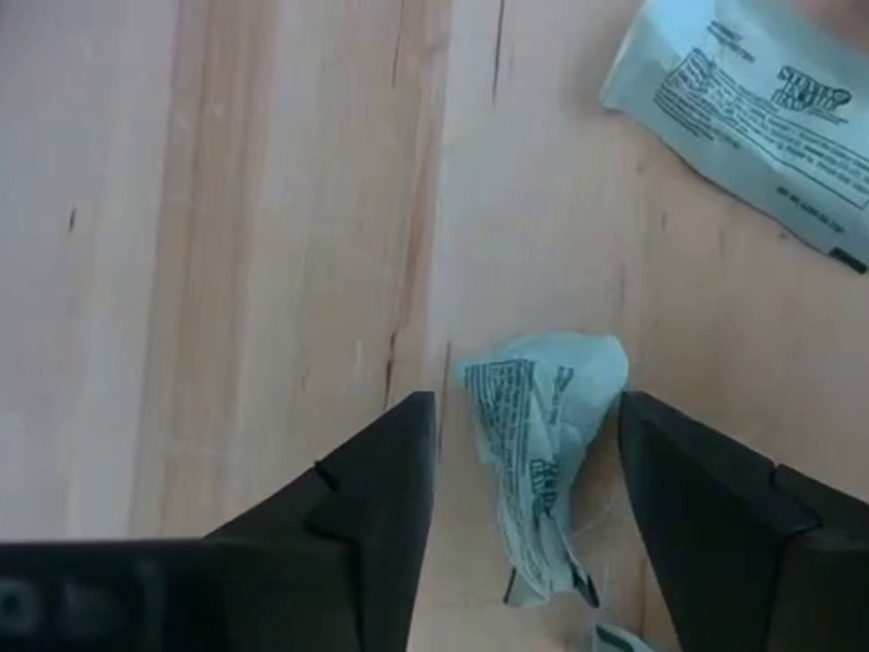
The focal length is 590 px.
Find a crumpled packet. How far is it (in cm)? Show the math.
Location: (534, 444)
Edges: (544, 335), (544, 604)
Size in the image = 604 - 335 = 269 px
Real size: about 5.0 cm
Distance = focal length * real size / size in the image = 590 * 5.0 / 269 = 11.0 cm
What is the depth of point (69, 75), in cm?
15.4
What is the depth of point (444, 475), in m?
0.117
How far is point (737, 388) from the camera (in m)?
0.105
